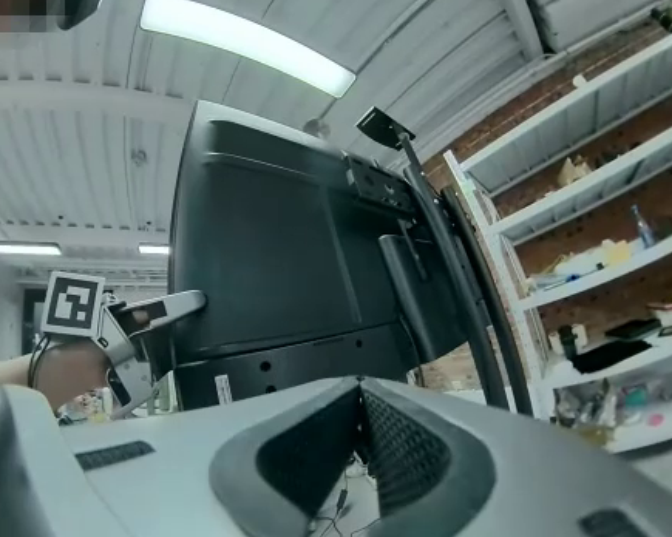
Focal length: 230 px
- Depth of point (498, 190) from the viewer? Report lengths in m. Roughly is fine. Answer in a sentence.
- The distance between the lens and point (498, 190) is 1.5 m.
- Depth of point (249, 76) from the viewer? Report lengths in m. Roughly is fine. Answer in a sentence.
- The distance between the lens and point (249, 76) is 1.4 m.
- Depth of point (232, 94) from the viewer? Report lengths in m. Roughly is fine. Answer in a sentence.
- The distance between the lens and point (232, 94) is 1.5 m.
